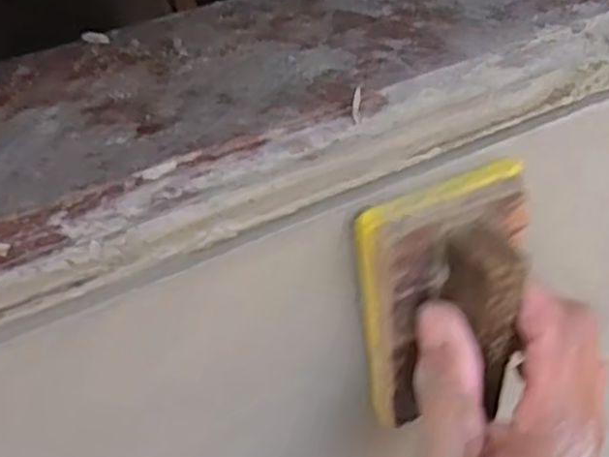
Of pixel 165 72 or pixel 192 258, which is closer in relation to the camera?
pixel 192 258

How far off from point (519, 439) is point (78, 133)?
0.173 metres

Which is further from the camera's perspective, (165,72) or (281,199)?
(165,72)

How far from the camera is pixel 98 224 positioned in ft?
0.736

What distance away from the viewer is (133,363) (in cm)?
24.9

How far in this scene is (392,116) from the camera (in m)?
0.247

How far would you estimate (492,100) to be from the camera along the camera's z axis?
25.7 cm

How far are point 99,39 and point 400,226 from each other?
133 millimetres

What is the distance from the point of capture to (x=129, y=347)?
24.5 centimetres

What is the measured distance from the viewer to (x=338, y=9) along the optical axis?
0.966ft

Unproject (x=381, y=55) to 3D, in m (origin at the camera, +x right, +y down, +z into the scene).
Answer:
(0.029, -0.061, 0.264)

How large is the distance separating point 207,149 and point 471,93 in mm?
92

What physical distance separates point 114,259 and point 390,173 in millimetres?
93

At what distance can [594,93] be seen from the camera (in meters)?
0.275

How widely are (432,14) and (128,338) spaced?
0.534 ft

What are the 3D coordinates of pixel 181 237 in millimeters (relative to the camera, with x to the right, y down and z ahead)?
(-35, 4, 233)

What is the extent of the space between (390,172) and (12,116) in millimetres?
124

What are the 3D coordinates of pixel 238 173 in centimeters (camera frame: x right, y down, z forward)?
(-1.8, -1.6, 23.4)

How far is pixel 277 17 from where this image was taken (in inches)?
11.53

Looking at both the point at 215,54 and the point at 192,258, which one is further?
the point at 215,54

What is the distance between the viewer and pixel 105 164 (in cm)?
23.3
